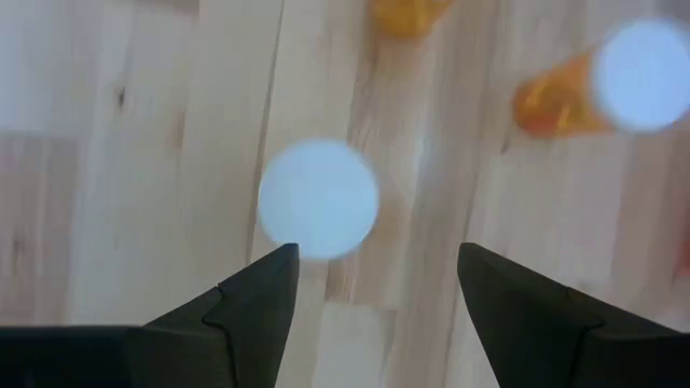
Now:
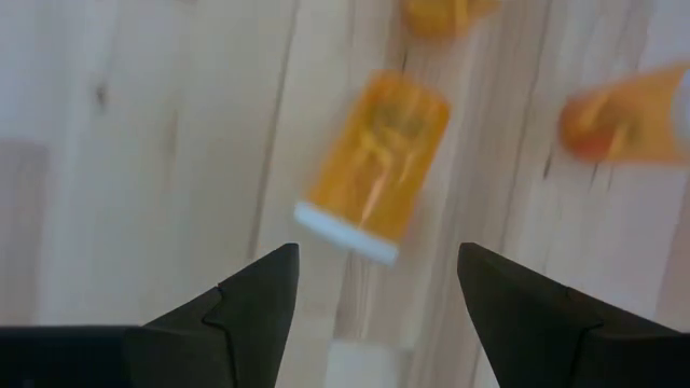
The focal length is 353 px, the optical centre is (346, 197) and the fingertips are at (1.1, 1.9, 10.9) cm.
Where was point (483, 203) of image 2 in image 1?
[451, 181]
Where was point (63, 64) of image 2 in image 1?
[88, 70]
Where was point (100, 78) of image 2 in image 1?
[119, 81]
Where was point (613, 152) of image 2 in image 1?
[560, 128]
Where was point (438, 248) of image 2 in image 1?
[413, 221]
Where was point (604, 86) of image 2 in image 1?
[547, 71]
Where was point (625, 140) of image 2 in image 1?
[569, 117]
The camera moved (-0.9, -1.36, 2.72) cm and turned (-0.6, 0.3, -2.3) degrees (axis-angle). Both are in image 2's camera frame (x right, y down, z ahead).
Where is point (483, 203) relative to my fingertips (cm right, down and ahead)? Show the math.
Same point in image 1: (451, 181)
Lens distortion: small
With the camera's turn undone = (451, 181) rotated by (0.6, -0.3, 2.3) degrees = (450, 182)
Parallax in x = 450 - 483 = -33 px
Pixels from centre = 450 - 346 = 104 px
Depth = (focal length × move right - pixels from centre × move ahead) / parallax = (353 × (-0.9) - 104 × 2.72) / (-33) = (-317.7 - 282.88) / (-33) = -600.58 / (-33) = 18.2 cm
Right of the camera = (x - centre x) × depth / focal length = (483 - 346) × 18.2 / 353 = 7.1 cm
Down from the camera = (y - centre y) × depth / focal length = (203 - 197) × 18.2 / 353 = 0.3 cm
From the fingertips = (right, down, depth) - fingertips = (7.1, 0.3, 18.2) - (1.1, 1.9, 10.9) = (6.0, -1.6, 7.3) cm
Between the fingers? no
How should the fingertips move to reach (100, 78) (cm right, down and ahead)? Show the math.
Same point in image 1: (119, 81)
Lens distortion: small
With the camera's turn undone = (119, 81) rotated by (0.6, -0.3, 2.3) degrees = (120, 67)
Parallax in x = 120 - 100 = 20 px
Pixels from centre = 120 - 346 = -226 px
Depth = (focal length × move right - pixels from centre × move ahead) / parallax = (353 × (-0.9) - (-226) × 2.72) / 20 = (-317.7 - (-614.72)) / 20 = 297.02 / 20 = 14.9 cm
Right of the camera ≈ -10.6 cm
Down from the camera ≈ -5.1 cm
From the fingertips = (right, down, depth) - fingertips = (-10.6, -5.1, 14.9) - (1.1, 1.9, 10.9) = (-11.7, -7.0, 4.0) cm
Between the fingers? no
